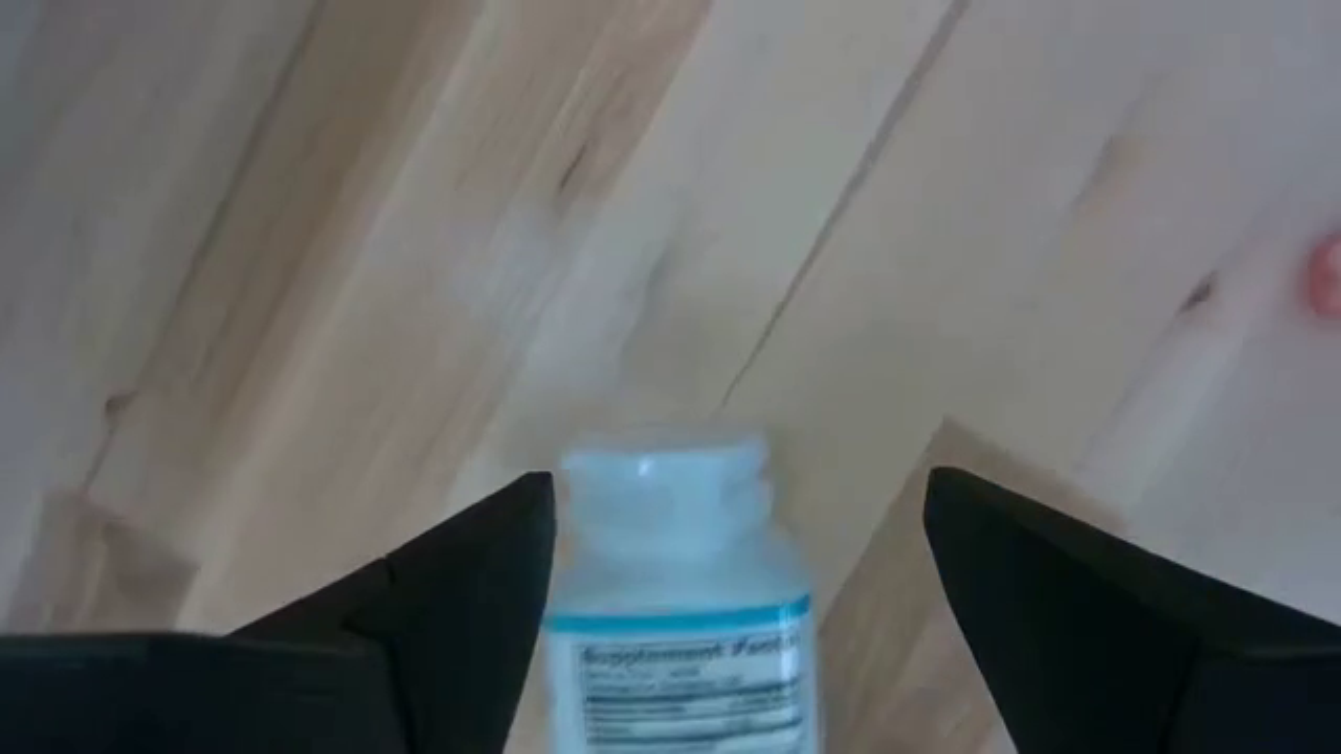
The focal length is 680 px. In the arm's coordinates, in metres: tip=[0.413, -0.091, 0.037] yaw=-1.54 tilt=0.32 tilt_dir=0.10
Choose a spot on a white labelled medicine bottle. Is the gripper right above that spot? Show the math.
White labelled medicine bottle: pixel (677, 616)
Where the gripper would land: (733, 484)
Offset right in the image ≈ -0.010 m
Offset up in the image ≈ -0.019 m
Image right, in the arm's axes = (cos(yaw), sin(yaw)) = (cos(-1.54), sin(-1.54)) = (0.031, -1.000)
Image up, in the arm's axes = (-sin(yaw), cos(yaw)) = (1.000, 0.031)
Move = offset right × image right + offset up × image up = -0.010 × (0.031, -1.000) + (-0.019) × (1.000, 0.031) = (-0.019, 0.009) m
New position = tip + move = (0.413, -0.091) + (-0.019, 0.009) = (0.394, -0.082) m
Distance to move = √((-0.019)² + 0.009²) = 0.021 m
Lined up (within 0.02 m)? 0.021 ≥ 0.02, so no
